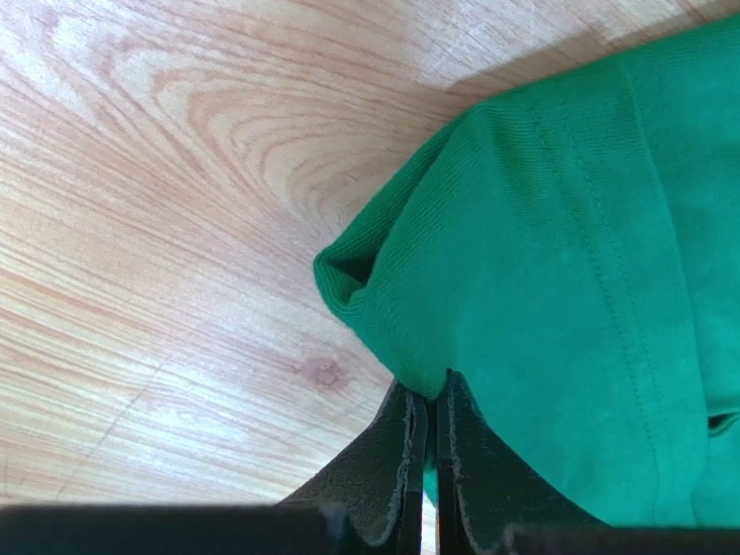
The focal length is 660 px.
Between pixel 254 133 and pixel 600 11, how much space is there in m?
0.076

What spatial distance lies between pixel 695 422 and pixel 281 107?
16.3 centimetres

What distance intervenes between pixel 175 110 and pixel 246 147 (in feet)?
0.052

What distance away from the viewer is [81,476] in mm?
210

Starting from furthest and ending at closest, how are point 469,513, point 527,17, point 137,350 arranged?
1. point 137,350
2. point 527,17
3. point 469,513

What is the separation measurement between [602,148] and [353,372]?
93 mm

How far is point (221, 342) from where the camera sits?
18.0 centimetres

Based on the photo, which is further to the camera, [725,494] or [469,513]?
[725,494]

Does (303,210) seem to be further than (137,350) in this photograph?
No

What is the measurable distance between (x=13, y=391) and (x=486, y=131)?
143 millimetres

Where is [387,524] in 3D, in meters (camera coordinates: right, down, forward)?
(0.002, 0.026, 0.068)

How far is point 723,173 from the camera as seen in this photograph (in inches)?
6.16

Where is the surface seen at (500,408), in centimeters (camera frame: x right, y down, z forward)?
(3.9, 3.9, 19.3)

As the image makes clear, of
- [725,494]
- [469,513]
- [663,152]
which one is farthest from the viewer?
[725,494]

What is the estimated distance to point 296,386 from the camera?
0.634ft

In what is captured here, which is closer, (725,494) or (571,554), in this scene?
(571,554)

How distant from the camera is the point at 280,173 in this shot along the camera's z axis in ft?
0.493

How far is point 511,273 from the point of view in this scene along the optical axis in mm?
166

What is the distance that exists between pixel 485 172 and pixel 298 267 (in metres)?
0.052

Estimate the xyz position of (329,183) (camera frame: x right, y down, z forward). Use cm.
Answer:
(-0.9, -2.1, 15.2)

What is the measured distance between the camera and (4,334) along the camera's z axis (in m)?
0.173

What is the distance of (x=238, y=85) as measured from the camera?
0.137m

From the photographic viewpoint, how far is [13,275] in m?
0.162
